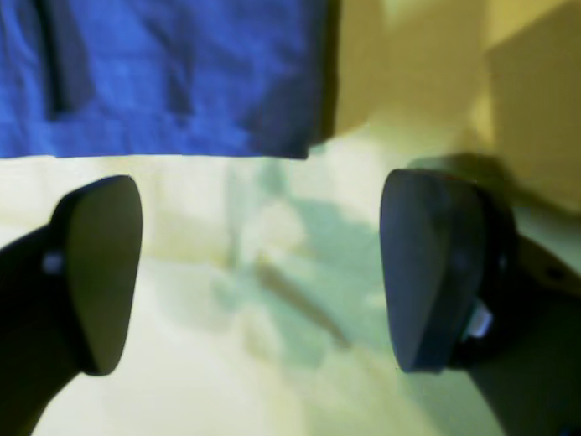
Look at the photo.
What's the camera's distance to point (175, 334)?
A. 28 cm
B. 19 cm
Answer: B. 19 cm
what is distance between point (317, 425) and point (175, 334)
A. 10 cm
B. 7 cm
C. 19 cm
D. 13 cm
Answer: B. 7 cm
I'd like the distance from the camera to point (257, 148).
A. 3 cm
B. 5 cm
C. 13 cm
D. 8 cm
Answer: C. 13 cm
Which one is closer to the lens, point (538, 124) or point (317, 425), in this image?
A. point (538, 124)
B. point (317, 425)
Answer: A. point (538, 124)
Can you tell if point (349, 434) is more than 7.3 cm away from the camera?
A. No
B. Yes
Answer: B. Yes
Does point (525, 395) or point (173, 368) sit farther from the camera?
A. point (525, 395)
B. point (173, 368)
Answer: B. point (173, 368)
